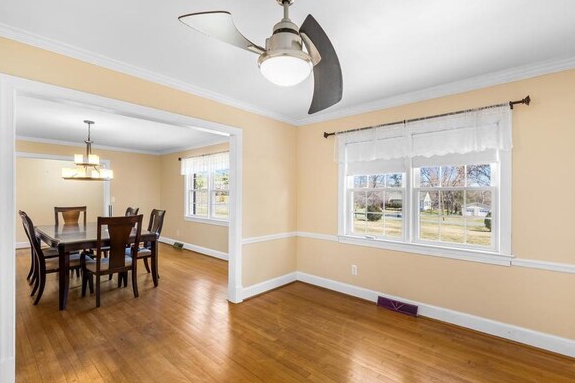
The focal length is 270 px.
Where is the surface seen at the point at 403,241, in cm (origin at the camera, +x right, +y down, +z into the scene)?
(140, 60, 318)

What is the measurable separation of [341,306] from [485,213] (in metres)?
1.89

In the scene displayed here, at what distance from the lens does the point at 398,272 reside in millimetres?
3177

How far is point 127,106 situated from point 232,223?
66.4 inches

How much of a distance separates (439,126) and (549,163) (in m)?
1.00

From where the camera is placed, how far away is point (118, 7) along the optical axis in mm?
1780

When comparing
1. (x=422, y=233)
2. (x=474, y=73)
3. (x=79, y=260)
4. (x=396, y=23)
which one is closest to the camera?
(x=396, y=23)

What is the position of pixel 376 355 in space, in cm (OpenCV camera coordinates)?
(76, 140, 225)

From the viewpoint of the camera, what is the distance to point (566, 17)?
174 cm

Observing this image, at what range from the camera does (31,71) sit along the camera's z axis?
6.93ft

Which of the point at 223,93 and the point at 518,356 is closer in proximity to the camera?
the point at 518,356

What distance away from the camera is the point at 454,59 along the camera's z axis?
232cm

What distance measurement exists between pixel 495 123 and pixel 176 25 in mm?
2902

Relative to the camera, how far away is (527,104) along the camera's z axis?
2419mm

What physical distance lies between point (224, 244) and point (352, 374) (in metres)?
3.97

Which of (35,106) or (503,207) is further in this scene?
(35,106)

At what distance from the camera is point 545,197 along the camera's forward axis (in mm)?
2326

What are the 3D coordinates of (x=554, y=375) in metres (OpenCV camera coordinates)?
(2.04, 1.40, 1.94)

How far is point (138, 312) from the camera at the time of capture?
3.12 metres

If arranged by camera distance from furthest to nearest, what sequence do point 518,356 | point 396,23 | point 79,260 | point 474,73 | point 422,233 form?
1. point 79,260
2. point 422,233
3. point 474,73
4. point 518,356
5. point 396,23

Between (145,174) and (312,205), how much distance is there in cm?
542

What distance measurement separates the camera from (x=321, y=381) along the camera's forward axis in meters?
1.95

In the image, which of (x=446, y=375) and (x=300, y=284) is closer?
(x=446, y=375)
